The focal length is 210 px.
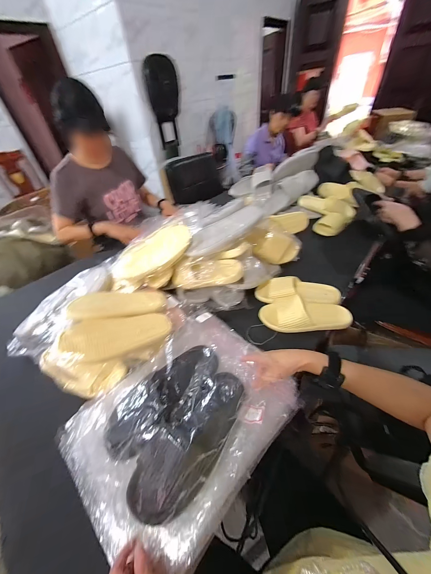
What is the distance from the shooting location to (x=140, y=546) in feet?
1.03

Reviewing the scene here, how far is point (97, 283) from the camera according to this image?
677mm

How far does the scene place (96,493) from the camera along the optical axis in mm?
363

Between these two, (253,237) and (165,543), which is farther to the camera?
(253,237)

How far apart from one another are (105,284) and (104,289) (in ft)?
0.05

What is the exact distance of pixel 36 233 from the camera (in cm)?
123.6

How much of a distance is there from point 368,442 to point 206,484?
1.932 ft

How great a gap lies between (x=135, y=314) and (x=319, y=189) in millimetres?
1230

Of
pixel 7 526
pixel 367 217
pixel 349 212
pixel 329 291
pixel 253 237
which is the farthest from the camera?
pixel 349 212

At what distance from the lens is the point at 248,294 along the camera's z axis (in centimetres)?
72.2

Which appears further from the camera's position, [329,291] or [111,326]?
[329,291]

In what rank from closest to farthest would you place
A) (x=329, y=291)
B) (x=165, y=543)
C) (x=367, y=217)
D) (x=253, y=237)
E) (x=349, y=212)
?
(x=165, y=543), (x=329, y=291), (x=253, y=237), (x=367, y=217), (x=349, y=212)

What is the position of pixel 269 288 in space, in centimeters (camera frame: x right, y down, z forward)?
(17.5, 0.6, 69.0)

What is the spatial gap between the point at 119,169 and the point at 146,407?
1.16 metres

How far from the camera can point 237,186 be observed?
1.29 meters

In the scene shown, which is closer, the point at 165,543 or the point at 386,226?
the point at 165,543

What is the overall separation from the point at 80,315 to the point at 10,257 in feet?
3.10

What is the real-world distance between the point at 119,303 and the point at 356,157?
8.157ft

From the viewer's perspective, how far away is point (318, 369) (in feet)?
1.24

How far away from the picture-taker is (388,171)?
1619mm

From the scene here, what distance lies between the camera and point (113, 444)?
0.37 meters

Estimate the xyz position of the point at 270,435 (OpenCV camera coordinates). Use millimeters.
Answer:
(104, 281, 400)

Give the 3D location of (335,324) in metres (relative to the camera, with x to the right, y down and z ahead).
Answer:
(0.334, 0.104, 0.588)
